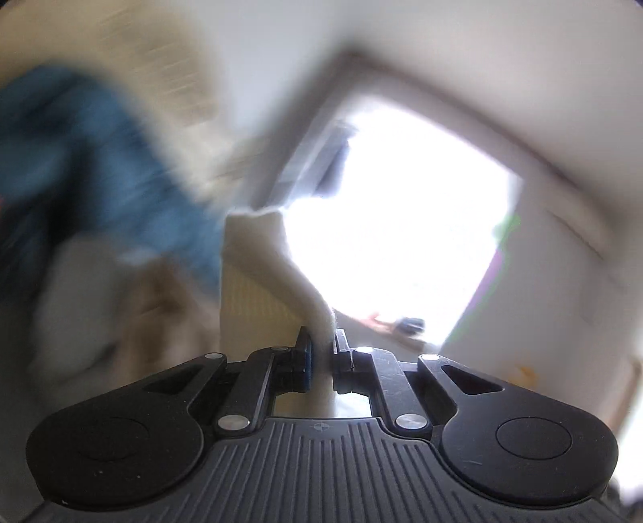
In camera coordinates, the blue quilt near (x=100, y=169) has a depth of 0.51 m.
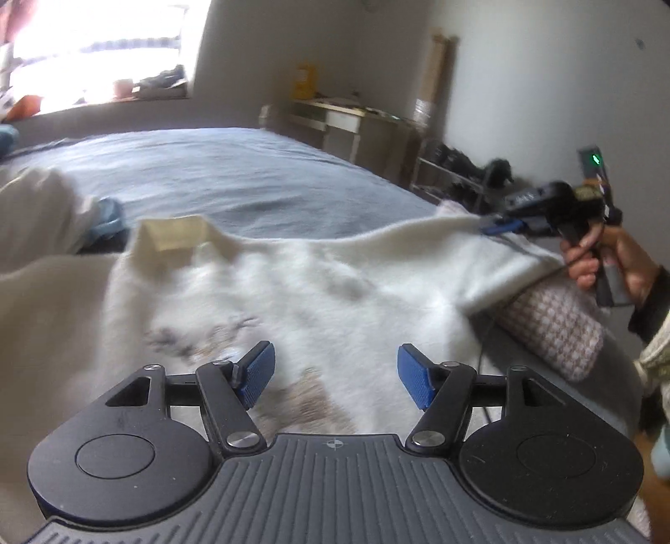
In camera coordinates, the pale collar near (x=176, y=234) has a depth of 0.32 m.
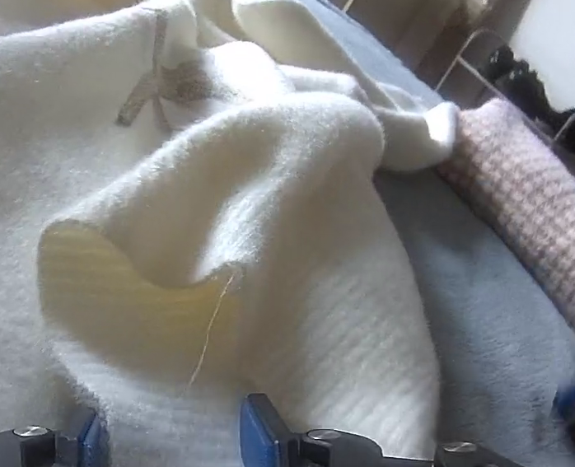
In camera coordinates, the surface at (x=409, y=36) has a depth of 1.92 m.
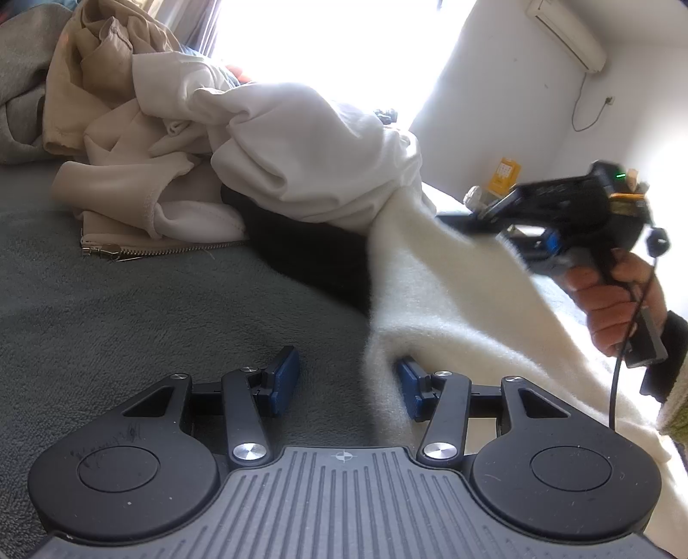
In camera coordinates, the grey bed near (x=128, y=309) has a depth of 0.12 m.
